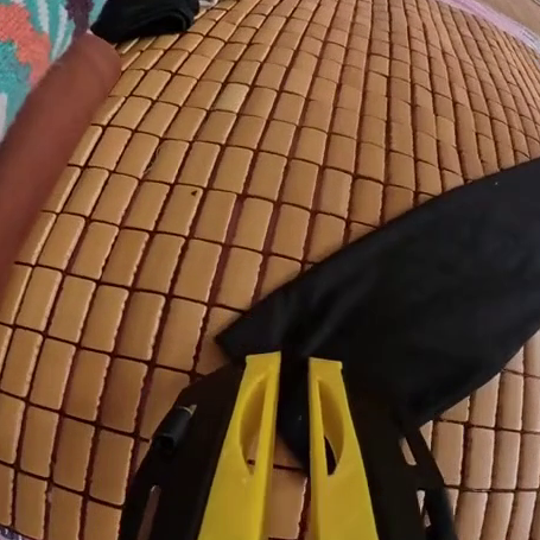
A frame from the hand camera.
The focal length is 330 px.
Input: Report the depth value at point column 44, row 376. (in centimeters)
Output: 15.9 cm
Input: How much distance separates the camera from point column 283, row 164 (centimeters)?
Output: 23.1 cm
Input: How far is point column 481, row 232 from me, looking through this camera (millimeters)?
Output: 215 mm
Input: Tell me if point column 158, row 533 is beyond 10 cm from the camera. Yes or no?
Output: no
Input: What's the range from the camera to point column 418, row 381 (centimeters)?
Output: 16.6 cm
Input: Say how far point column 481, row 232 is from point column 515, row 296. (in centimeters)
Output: 5.2 cm
